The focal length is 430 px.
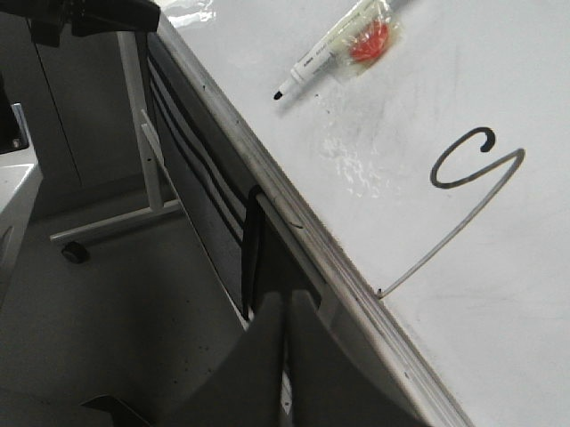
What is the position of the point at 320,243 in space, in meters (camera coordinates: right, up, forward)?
(0.020, -0.025, 0.280)

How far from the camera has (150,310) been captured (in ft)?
3.816

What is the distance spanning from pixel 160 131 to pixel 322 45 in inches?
20.48

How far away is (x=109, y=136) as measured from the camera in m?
1.173

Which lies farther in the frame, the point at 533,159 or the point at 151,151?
the point at 151,151

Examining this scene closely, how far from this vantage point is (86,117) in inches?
43.43

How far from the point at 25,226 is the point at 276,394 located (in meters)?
0.469

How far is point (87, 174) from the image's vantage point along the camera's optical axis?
4.083ft

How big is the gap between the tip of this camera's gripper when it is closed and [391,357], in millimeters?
141

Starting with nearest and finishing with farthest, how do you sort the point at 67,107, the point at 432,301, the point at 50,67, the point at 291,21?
1. the point at 432,301
2. the point at 291,21
3. the point at 50,67
4. the point at 67,107

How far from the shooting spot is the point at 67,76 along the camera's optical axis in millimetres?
1001

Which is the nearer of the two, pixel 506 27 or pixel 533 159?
pixel 533 159

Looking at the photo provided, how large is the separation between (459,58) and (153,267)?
1.136m

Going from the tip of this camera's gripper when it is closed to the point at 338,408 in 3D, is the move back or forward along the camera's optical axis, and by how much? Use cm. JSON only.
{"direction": "back", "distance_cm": 4.9}

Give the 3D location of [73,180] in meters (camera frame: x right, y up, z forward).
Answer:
(-0.606, 0.068, 1.238)

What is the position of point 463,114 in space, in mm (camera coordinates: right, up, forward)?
(100, 51, 250)

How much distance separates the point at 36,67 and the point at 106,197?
46.4 centimetres

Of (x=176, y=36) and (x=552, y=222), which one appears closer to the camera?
(x=552, y=222)

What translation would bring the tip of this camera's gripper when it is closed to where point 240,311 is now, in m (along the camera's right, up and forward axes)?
(-0.077, -0.137, 0.567)

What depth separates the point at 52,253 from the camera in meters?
1.259

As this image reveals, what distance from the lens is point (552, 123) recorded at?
0.728 ft

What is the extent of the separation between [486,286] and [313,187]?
0.408 feet

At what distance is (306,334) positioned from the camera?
9.1 cm

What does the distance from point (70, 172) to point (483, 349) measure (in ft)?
4.032

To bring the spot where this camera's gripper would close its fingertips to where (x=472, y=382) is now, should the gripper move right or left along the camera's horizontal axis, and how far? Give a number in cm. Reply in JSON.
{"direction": "right", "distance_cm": 8.9}

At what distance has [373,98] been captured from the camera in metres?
0.287

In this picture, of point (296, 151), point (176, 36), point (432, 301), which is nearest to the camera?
point (432, 301)
